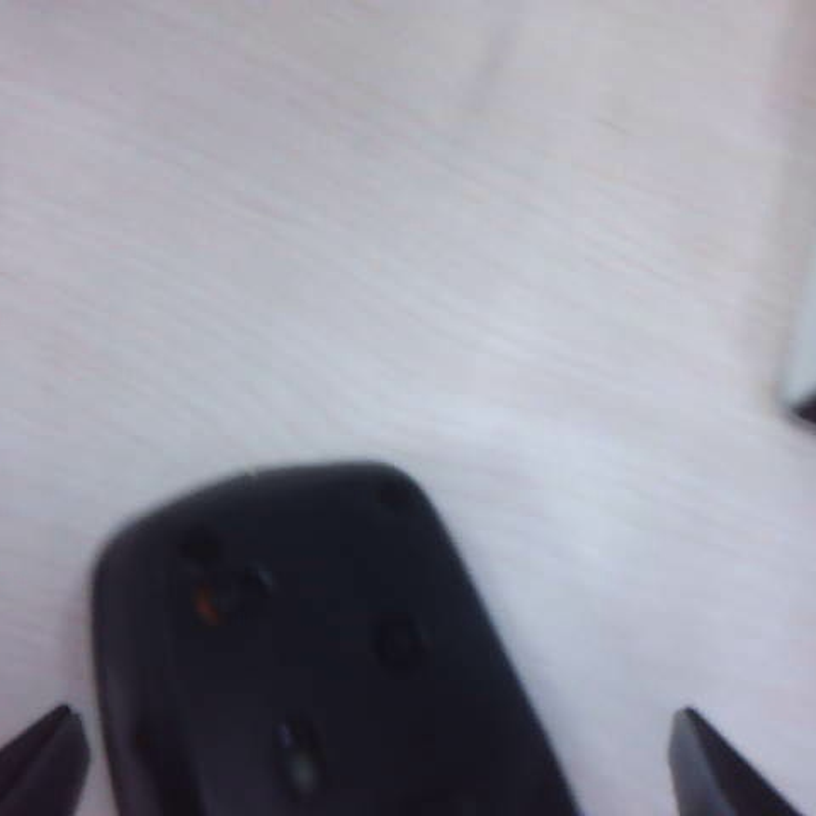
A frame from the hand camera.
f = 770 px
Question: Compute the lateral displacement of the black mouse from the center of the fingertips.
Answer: 0.5 in left

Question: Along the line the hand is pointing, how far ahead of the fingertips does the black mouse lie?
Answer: 0.5 in

